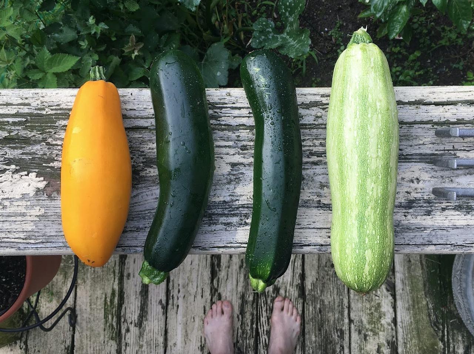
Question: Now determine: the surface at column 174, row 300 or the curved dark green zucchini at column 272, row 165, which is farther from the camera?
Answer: The surface at column 174, row 300 sits farther back.

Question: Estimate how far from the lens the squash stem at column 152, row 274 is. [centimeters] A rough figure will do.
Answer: Somewhere near 43 cm.

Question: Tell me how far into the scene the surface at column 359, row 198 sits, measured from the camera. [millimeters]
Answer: The surface at column 359, row 198 sits about 403 mm away.

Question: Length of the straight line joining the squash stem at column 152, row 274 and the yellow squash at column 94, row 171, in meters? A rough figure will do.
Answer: roughly 0.11 m

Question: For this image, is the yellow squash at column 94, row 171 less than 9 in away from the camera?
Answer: no

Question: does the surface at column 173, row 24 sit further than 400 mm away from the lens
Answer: yes

